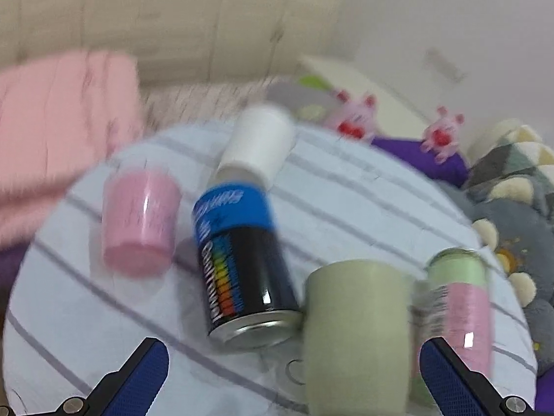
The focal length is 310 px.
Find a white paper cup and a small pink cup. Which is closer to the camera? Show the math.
White paper cup: at (260, 141), depth: about 27.6 cm
Small pink cup: at (140, 223), depth: about 19.5 cm
Compare the depths: 19.5 < 27.6
Closer to the camera: small pink cup
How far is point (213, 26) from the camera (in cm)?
135.0
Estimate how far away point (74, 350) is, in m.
0.17
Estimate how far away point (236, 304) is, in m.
0.18
